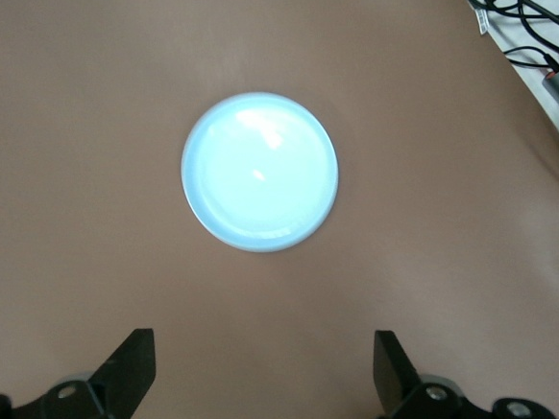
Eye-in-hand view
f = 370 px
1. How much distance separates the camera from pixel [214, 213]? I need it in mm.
The camera is 461 mm from pixel [214, 213].
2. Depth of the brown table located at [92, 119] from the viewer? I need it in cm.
46.2 cm from the camera.
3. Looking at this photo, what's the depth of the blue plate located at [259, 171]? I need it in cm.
I'd say 45.8 cm.
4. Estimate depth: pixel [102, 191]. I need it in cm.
Somewhere near 46.9 cm.
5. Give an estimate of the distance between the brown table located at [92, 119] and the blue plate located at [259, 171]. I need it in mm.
Close to 217 mm.
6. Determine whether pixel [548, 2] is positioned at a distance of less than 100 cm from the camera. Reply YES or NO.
YES
